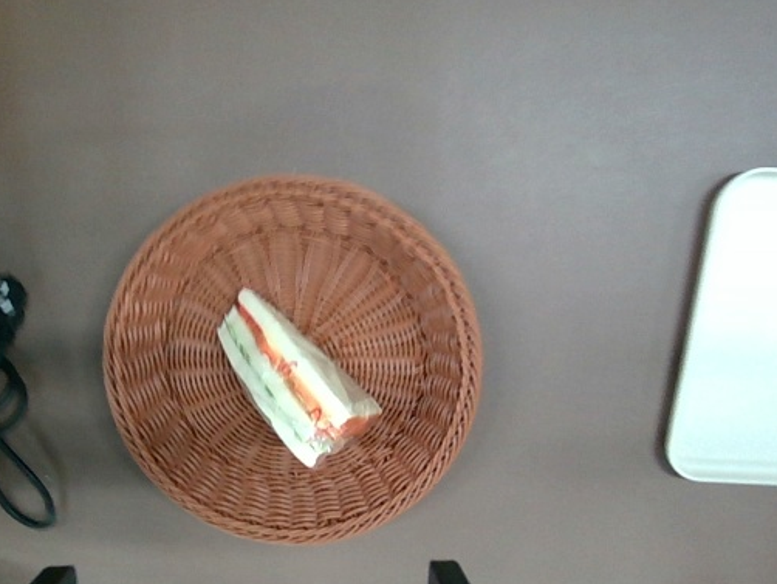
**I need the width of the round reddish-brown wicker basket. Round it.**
About 29 cm

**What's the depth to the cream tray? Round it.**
About 50 cm

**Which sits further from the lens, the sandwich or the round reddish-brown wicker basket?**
The round reddish-brown wicker basket

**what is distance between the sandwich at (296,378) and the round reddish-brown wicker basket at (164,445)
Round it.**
About 15 cm

